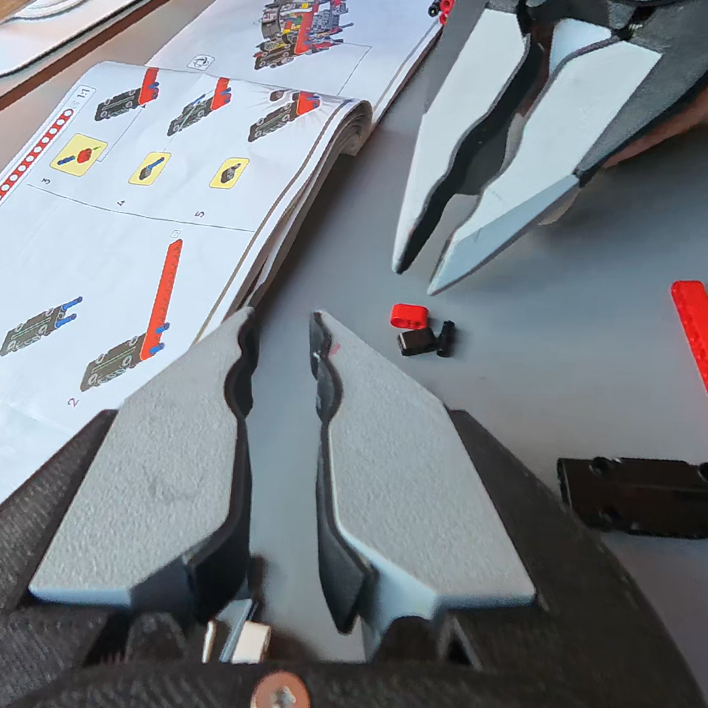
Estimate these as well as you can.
[INFO] the open instruction booklet at (106,232) to the black panel at (659,496) straight line (inches): 10.4
[INFO] the spot at pixel (484,152) distance from lens (inches): 8.8
[INFO] the black panel at (659,496) vs the open instruction booklet at (106,232) nearer camera: black panel
[INFO] the black connector at (416,340) camera range (inches): 8.3
